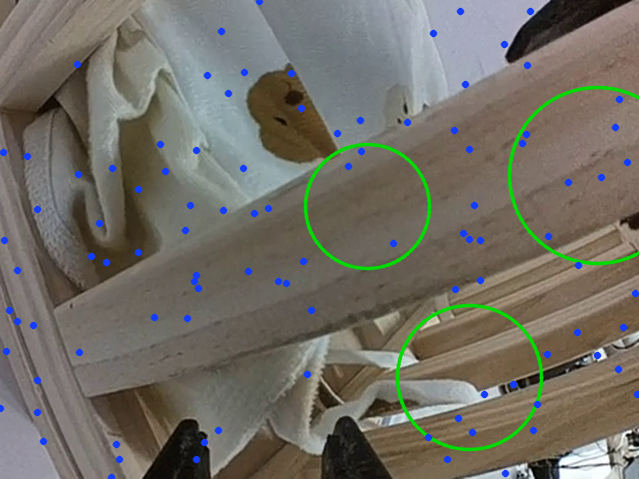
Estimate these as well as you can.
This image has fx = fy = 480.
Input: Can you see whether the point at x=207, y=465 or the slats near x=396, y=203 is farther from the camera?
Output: The point at x=207, y=465.
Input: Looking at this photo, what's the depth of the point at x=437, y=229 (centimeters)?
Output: Approx. 6.5 centimetres.
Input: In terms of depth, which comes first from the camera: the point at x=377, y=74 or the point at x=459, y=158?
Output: The point at x=459, y=158.
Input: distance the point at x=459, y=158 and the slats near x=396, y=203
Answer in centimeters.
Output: Approx. 1.1 centimetres.
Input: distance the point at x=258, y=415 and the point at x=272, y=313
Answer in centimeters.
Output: Approx. 3.6 centimetres.
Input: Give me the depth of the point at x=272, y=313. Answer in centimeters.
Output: Approx. 7.9 centimetres.
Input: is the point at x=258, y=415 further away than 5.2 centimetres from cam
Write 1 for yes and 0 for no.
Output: 1
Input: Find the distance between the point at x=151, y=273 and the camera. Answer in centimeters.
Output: Approx. 9.0 centimetres.
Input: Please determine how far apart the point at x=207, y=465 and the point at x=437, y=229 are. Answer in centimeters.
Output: Approx. 6.5 centimetres.
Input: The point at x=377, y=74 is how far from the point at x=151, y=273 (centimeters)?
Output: Approx. 11.6 centimetres.
